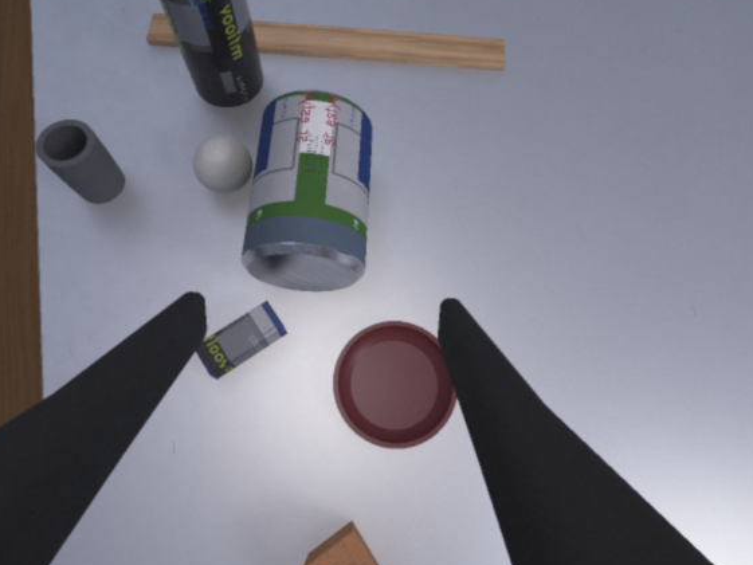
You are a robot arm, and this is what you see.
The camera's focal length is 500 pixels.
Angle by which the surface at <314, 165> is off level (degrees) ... 7
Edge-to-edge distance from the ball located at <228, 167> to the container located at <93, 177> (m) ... 0.052
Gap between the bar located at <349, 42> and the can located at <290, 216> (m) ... 0.090
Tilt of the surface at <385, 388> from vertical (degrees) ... 90
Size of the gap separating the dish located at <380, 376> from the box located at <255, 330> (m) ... 0.037
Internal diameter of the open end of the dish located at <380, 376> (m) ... 0.070
